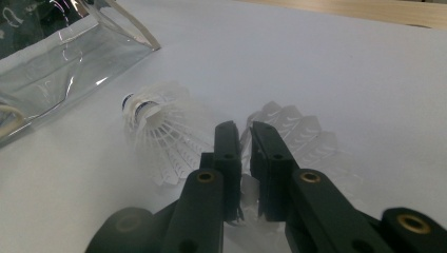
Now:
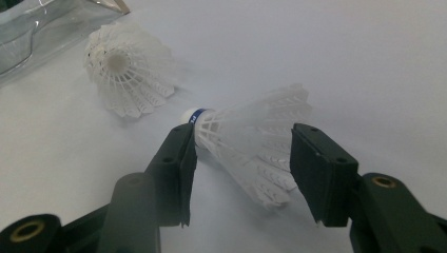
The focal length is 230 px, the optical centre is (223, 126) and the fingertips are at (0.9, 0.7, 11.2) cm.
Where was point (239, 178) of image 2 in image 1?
out of view
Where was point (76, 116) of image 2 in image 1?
[109, 173]
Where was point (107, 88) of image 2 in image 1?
[143, 148]
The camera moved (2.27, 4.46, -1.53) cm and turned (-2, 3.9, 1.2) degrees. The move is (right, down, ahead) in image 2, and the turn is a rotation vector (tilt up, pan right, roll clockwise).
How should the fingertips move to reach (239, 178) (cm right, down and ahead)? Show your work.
In image 1: out of view, so can't triangulate
Depth by eye ≈ 11.6 cm
Right of the camera = (x − centre x) × depth ÷ focal length = (239 − 223) × 11.6 ÷ 230 = 0.8 cm
Down from the camera = (y − centre y) × depth ÷ focal length = (178 − 126) × 11.6 ÷ 230 = 2.6 cm
From the fingertips = (right, down, depth) − fingertips = (0.8, 2.6, 11.6) − (0.9, 0.7, 11.2) = (-0.1, 1.9, 0.4) cm
Would closing now pinch that exact spot? no
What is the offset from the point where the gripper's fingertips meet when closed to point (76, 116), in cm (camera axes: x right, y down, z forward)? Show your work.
In image 1: (109, 173)
Lens distortion: small
Corrected for the turn = (109, 173) rotated by (2, -3.9, -1.2) degrees = (91, 169)
Disparity in y = 169 − 116 = 53 px
Pixels from centre = 169 − 126 = 43 px
Depth = (focal length × move down − pixels from centre × move ahead) ÷ disparity = (230 × 4.46 − 43 × (-1.53)) ÷ 53 = (1025.8 − (-65.79)) ÷ 53 = 1091.59 ÷ 53 = 20.6 cm
Right of the camera = (x − centre x) × depth ÷ focal length = (76 − 223) × 20.6 ÷ 230 = -13.2 cm
Down from the camera = (y − centre y) × depth ÷ focal length = (116 − 126) × 20.6 ÷ 230 = -0.9 cm
From the fingertips = (right, down, depth) − fingertips = (-13.2, -0.9, 20.6) − (0.9, 0.7, 11.2) = (-14.1, -1.6, 9.4) cm
Would closing now pinch that exact spot? no
